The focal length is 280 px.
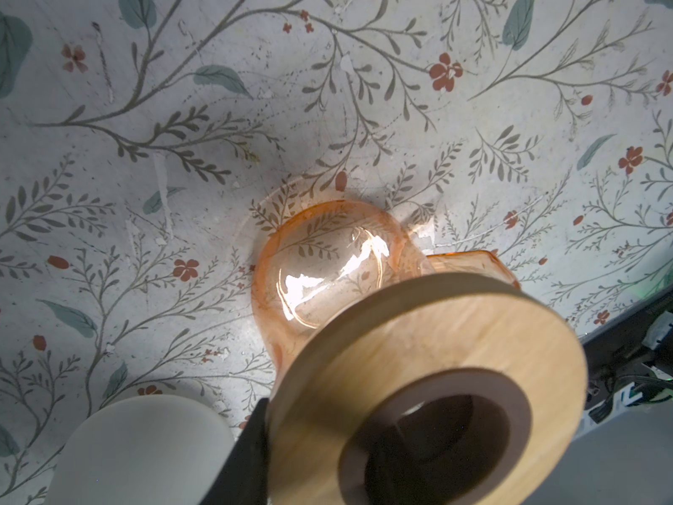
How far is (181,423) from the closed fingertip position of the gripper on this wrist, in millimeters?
115

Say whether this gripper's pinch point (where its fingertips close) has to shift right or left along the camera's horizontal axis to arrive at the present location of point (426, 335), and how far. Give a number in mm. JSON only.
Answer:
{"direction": "right", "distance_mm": 29}

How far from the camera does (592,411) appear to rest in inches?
12.29

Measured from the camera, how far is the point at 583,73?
0.19m

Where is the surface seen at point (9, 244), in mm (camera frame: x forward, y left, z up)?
(131, 165, 4)

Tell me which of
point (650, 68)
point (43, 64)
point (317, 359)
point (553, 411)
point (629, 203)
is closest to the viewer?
point (317, 359)

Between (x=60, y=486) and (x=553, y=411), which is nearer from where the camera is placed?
(x=553, y=411)

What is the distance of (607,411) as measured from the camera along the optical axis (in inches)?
12.60

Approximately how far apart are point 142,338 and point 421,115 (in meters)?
0.21

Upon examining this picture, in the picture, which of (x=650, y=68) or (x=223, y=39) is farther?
(x=650, y=68)

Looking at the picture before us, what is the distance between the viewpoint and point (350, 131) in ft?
0.52

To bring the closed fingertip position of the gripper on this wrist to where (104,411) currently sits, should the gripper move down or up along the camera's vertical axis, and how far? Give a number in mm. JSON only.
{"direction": "down", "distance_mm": 37}

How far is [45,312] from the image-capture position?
0.479ft

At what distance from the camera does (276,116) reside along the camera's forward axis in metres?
0.15

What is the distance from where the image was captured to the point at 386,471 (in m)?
0.07

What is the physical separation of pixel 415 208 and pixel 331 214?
0.184ft

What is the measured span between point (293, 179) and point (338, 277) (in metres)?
0.07

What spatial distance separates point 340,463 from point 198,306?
0.420 feet

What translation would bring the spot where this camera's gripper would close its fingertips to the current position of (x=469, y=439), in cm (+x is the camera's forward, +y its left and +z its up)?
(0.4, -5.1, -0.7)

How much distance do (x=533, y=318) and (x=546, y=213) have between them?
0.581ft

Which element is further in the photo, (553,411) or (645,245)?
(645,245)

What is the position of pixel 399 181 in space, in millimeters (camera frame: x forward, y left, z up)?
(177, -38, 41)

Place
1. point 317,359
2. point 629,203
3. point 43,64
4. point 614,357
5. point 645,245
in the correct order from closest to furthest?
point 317,359
point 43,64
point 629,203
point 645,245
point 614,357

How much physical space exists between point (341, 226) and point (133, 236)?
0.382 feet

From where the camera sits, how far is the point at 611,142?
21.0 centimetres

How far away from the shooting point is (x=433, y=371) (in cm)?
7.4

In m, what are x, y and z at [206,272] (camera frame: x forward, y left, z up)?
(0.163, 0.077, -0.011)
